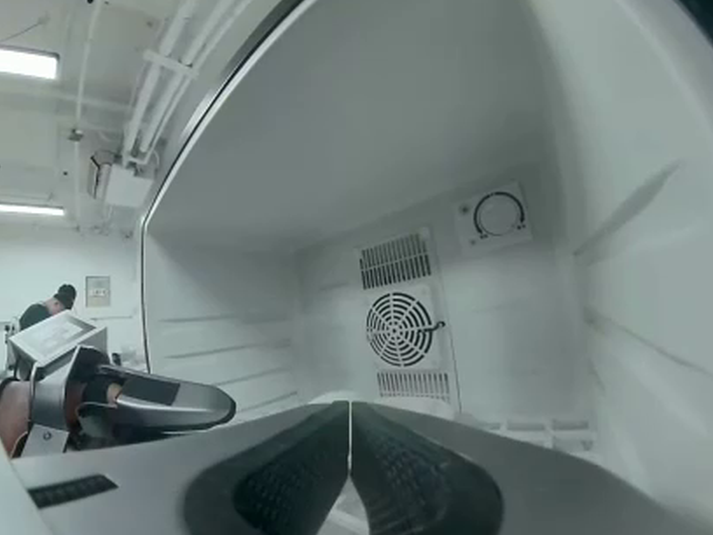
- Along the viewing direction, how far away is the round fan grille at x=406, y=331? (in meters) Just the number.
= 0.271
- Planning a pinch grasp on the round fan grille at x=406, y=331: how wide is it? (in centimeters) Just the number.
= 8.2
